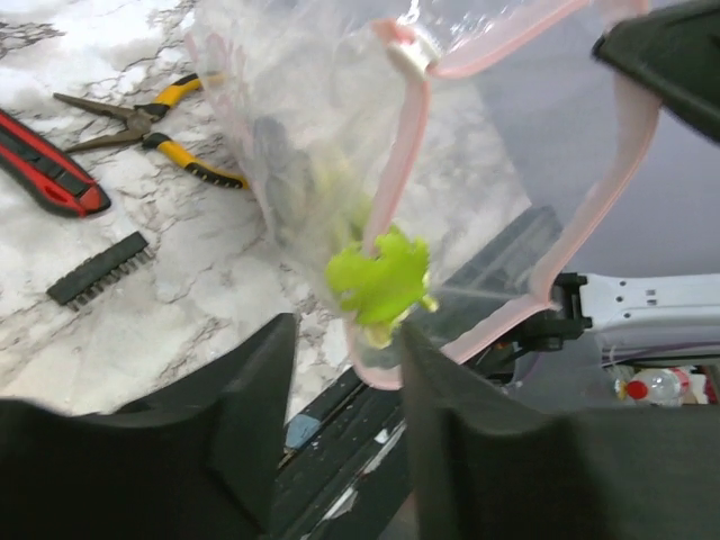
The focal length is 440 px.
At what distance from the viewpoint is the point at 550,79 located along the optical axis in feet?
0.60

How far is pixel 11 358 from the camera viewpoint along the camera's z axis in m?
0.29

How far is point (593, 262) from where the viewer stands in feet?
2.54

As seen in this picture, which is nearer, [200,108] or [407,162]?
[407,162]

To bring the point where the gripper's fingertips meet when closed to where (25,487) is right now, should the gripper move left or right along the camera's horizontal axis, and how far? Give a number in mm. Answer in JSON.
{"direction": "left", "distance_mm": 18}

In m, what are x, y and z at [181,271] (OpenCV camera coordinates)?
(-0.153, -0.003, 0.371)

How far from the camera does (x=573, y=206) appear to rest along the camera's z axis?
0.687 ft

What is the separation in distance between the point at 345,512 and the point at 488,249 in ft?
1.04

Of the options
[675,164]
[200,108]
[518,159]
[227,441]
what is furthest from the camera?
[675,164]

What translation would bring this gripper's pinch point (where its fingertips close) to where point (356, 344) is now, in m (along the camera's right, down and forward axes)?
(0.003, 0.012, 0.044)

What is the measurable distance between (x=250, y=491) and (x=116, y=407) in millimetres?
294

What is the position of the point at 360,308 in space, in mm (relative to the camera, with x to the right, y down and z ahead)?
(-1, 14, 180)

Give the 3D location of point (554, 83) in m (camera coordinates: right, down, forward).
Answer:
(0.081, -0.081, 0.184)

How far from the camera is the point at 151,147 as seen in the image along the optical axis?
1.208ft

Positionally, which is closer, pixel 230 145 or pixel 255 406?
pixel 255 406

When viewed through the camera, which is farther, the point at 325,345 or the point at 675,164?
the point at 675,164

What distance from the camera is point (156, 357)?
34.6 cm

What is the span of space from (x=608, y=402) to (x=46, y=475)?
0.90 metres

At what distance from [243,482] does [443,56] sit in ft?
0.44

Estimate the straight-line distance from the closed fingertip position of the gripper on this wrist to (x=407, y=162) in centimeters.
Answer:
6.3

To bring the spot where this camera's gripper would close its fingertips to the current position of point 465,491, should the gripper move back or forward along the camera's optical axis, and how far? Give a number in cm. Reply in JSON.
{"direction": "back", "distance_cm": 9.6}

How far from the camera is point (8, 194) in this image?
307 mm

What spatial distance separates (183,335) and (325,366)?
0.463ft

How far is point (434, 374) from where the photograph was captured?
0.10 meters

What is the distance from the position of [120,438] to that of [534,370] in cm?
68.8

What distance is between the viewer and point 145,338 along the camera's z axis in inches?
13.53

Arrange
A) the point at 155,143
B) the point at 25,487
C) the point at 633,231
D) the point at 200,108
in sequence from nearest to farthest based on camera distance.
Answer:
the point at 25,487 < the point at 155,143 < the point at 200,108 < the point at 633,231
